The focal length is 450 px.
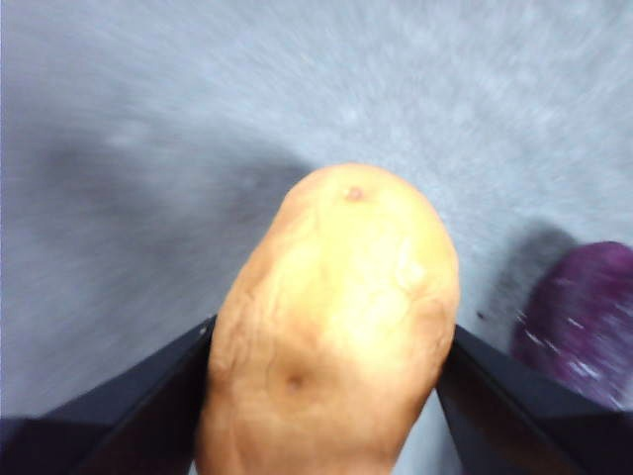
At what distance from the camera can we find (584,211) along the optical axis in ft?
0.673

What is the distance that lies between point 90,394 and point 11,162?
0.149 m

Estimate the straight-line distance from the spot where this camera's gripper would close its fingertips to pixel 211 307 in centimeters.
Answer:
7.1

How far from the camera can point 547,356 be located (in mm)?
161

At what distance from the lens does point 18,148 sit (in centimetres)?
19.2

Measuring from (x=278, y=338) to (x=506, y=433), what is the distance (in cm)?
4.8

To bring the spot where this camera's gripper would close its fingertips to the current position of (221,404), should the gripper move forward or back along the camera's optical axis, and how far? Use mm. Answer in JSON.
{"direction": "back", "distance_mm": 42}

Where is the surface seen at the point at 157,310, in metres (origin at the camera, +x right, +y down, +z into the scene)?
(-0.068, 0.030, 0.185)

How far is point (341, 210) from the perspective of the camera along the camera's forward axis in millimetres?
95

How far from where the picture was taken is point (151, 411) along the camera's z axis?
0.088 m

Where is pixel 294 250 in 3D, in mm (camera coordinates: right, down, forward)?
(-6, 3, 91)

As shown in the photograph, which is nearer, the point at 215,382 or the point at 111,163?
the point at 215,382

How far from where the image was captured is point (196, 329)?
119mm

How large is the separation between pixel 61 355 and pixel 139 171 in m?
0.081

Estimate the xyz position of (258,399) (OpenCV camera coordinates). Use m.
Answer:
(-0.012, 0.031, 0.086)

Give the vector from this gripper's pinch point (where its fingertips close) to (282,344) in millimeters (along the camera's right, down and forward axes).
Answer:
(-8, -7, -47)

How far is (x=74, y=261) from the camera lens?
0.186 m

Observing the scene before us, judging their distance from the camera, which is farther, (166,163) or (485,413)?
(166,163)

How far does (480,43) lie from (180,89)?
14.2cm

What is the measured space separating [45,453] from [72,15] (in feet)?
0.682

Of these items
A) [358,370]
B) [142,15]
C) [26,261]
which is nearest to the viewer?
[358,370]

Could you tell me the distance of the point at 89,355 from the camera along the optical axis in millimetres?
180

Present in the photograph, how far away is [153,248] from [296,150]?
0.244 ft

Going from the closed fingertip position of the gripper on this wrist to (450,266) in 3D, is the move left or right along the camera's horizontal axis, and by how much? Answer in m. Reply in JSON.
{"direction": "right", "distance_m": 0.028}

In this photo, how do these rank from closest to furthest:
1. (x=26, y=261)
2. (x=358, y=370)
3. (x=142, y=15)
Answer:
(x=358, y=370) < (x=26, y=261) < (x=142, y=15)

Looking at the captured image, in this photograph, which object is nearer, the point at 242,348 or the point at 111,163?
the point at 242,348

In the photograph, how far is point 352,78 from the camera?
209 millimetres
